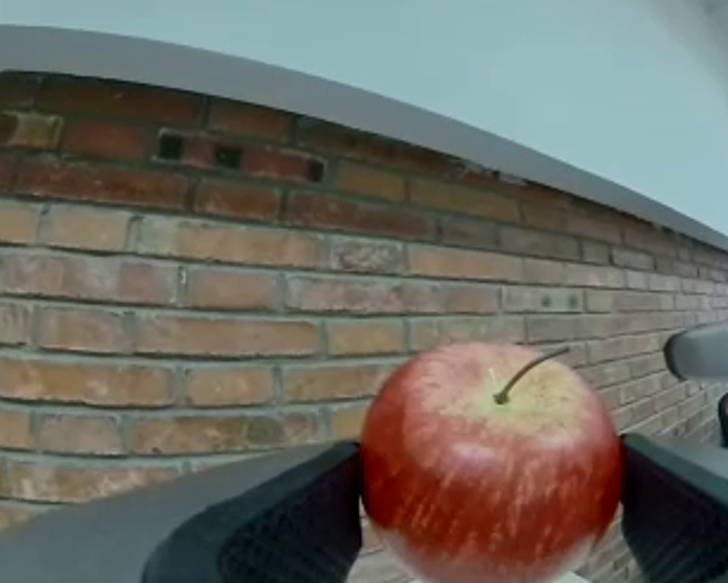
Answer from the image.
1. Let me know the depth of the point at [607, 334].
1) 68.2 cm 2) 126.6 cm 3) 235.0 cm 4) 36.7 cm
1
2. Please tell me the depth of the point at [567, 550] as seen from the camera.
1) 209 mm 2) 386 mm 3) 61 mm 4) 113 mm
3
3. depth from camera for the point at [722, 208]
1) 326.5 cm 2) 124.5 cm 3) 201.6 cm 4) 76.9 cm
4
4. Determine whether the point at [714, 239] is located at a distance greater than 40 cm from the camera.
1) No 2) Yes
2
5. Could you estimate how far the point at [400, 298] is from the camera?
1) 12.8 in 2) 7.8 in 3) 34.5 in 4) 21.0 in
4
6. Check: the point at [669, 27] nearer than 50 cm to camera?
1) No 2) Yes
1
